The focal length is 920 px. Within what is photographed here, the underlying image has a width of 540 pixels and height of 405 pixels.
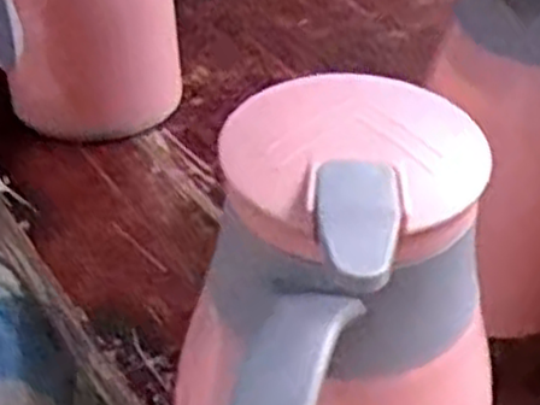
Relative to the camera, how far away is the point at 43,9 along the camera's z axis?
2.587ft

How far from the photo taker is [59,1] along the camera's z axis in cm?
78.8

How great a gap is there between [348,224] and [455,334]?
0.08m

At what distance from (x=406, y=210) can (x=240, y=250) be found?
0.210ft

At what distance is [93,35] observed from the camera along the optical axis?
2.807 feet

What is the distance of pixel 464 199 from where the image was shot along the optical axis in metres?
0.28

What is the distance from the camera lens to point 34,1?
30.27 inches

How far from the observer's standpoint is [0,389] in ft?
2.08

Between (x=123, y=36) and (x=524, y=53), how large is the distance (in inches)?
19.32

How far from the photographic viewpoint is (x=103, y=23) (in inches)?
33.18

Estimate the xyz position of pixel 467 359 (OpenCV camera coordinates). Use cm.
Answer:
(7.2, 5.7, 33.2)

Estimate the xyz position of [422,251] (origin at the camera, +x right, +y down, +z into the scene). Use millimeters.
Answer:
(47, 15, 280)

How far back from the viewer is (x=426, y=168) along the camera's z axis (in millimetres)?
288

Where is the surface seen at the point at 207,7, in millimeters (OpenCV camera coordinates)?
(-64, -200, 971)

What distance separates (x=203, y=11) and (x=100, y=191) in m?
0.33

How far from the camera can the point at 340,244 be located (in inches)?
10.10
